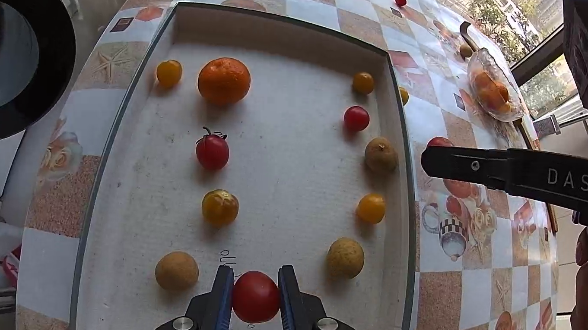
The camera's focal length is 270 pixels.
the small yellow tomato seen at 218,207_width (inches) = 0.9
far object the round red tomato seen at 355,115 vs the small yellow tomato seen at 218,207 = round red tomato
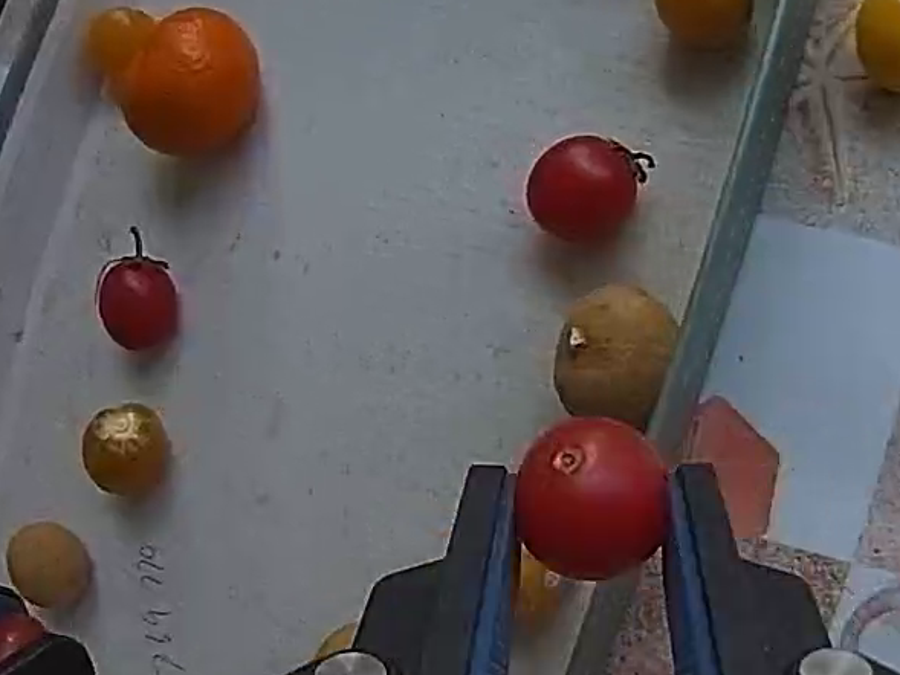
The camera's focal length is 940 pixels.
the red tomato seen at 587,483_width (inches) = 0.7
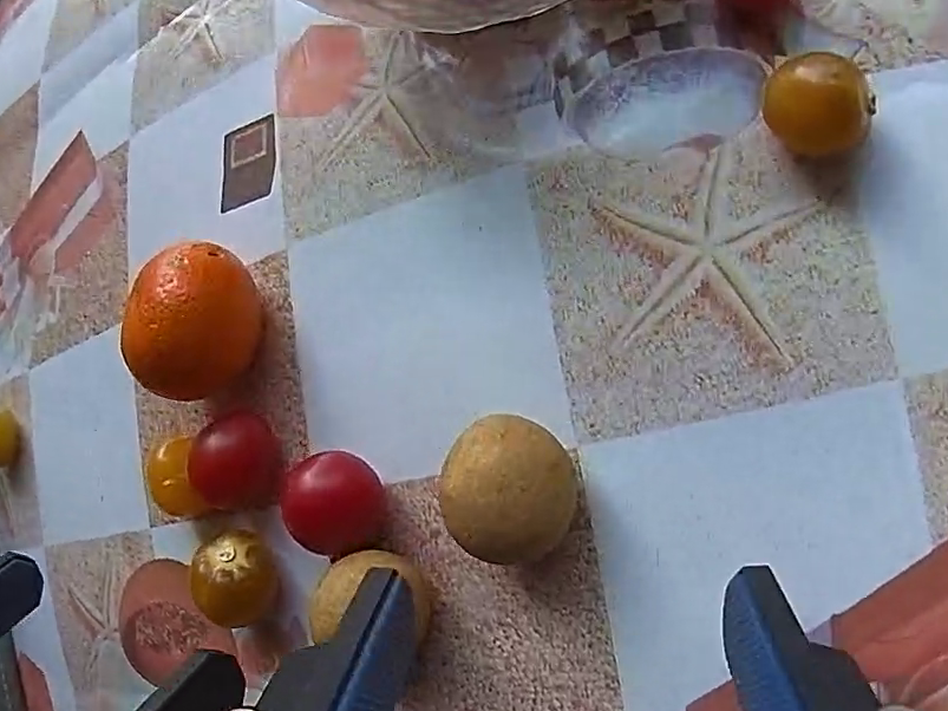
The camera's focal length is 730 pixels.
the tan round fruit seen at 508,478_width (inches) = 1.0
